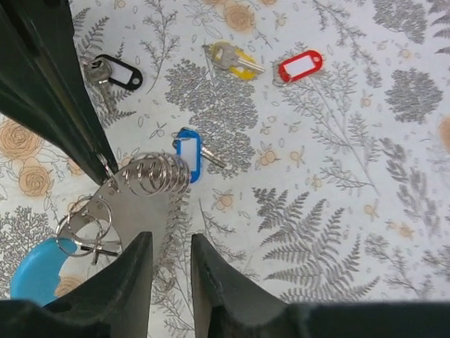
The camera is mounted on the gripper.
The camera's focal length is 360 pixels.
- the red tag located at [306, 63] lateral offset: right: 0.130 m
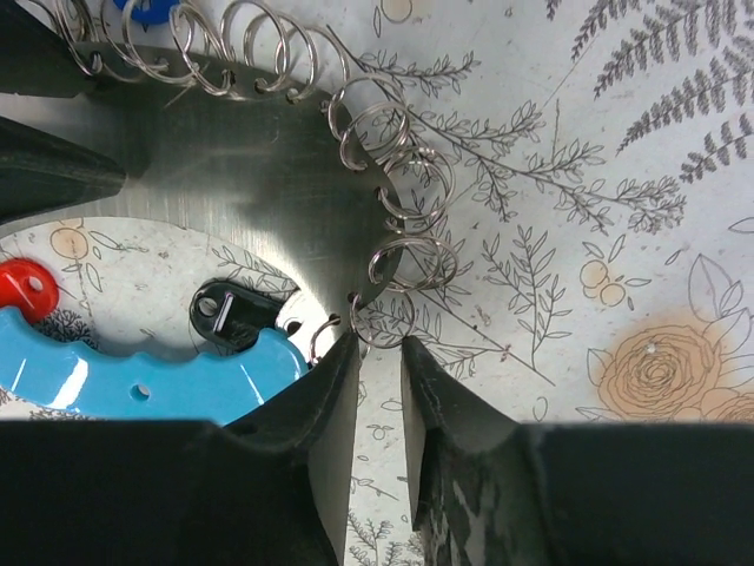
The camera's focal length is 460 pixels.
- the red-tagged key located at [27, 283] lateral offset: left: 0.122 m
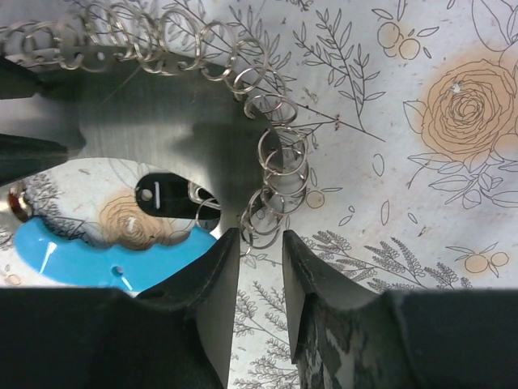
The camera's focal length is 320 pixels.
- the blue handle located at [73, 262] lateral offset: left: 0.102 m
